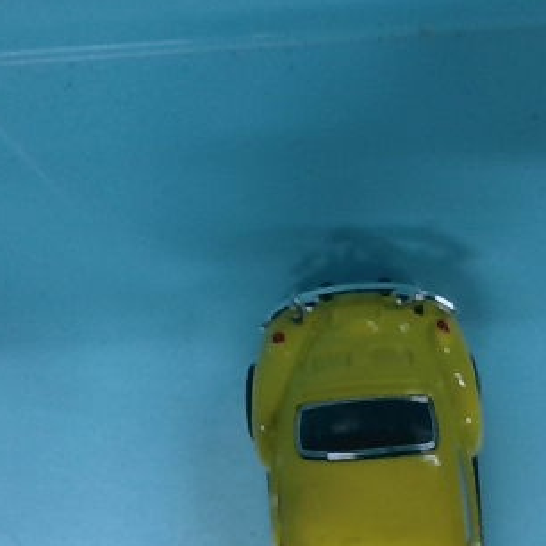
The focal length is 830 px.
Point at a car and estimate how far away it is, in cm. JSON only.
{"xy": [363, 382], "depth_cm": 15.3}
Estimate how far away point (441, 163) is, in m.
0.180
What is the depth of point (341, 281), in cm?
18.6
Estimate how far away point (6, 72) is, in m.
0.181
